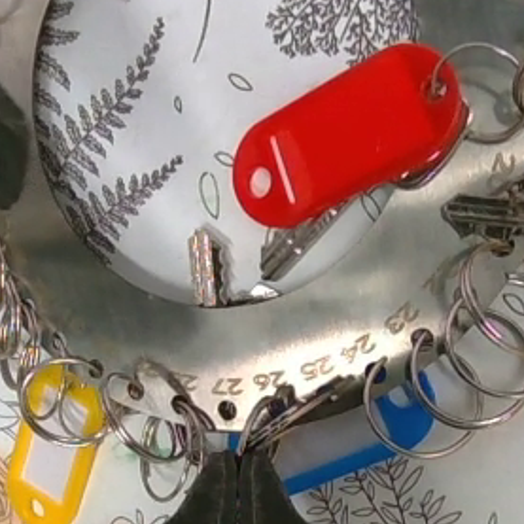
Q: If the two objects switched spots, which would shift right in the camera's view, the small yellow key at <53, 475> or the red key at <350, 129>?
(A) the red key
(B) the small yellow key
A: (B) the small yellow key
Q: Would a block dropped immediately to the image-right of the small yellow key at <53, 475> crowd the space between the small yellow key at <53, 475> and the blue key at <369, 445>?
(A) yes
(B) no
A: (A) yes
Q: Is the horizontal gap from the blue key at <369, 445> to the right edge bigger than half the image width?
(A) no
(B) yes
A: (A) no
